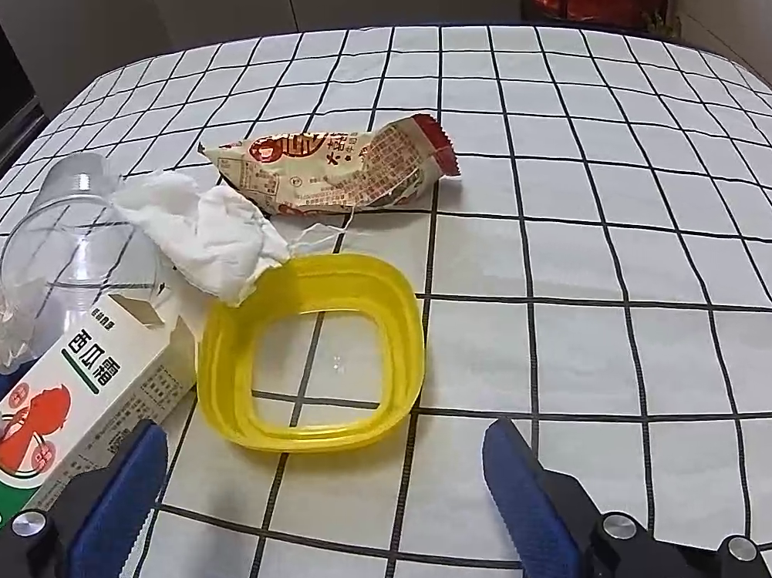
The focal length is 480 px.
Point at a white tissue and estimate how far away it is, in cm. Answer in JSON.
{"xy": [217, 237], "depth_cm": 15.6}
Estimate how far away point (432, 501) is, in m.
0.13
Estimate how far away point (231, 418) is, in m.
0.15
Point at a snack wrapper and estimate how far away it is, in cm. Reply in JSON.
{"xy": [307, 171], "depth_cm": 22.2}
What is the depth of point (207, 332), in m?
0.16
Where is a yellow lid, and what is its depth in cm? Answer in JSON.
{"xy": [328, 283], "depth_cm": 17.8}
